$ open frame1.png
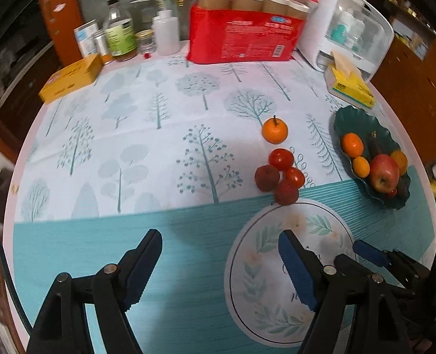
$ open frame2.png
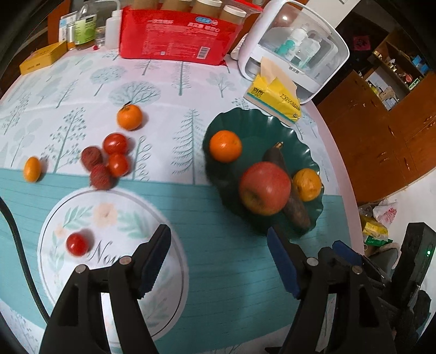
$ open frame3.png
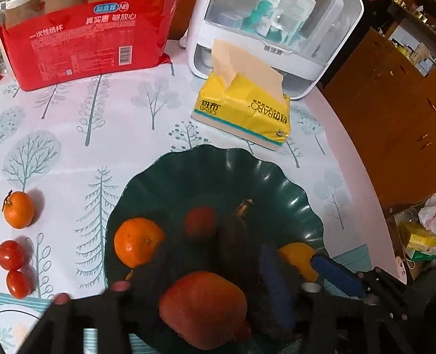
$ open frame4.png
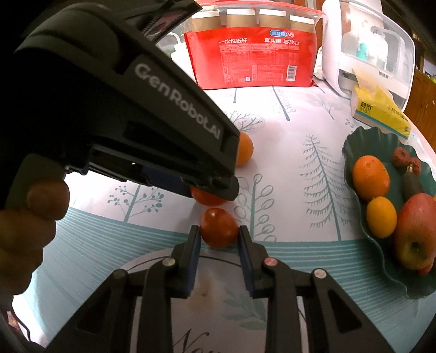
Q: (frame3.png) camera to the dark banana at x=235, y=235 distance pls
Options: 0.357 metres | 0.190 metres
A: 0.190 metres
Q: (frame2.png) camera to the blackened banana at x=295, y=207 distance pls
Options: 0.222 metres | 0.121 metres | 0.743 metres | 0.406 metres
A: 0.222 metres
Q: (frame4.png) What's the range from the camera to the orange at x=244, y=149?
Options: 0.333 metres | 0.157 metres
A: 0.157 metres
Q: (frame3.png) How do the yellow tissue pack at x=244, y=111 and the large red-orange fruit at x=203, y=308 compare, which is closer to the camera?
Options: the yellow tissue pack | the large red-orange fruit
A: the large red-orange fruit
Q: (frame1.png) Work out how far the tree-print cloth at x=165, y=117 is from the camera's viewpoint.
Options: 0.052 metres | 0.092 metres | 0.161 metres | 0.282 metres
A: 0.282 metres
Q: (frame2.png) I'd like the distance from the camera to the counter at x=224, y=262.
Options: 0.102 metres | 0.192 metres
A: 0.192 metres
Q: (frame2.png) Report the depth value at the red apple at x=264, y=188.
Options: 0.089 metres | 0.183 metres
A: 0.183 metres
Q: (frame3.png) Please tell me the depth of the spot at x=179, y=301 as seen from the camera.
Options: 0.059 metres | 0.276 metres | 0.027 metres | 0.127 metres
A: 0.127 metres
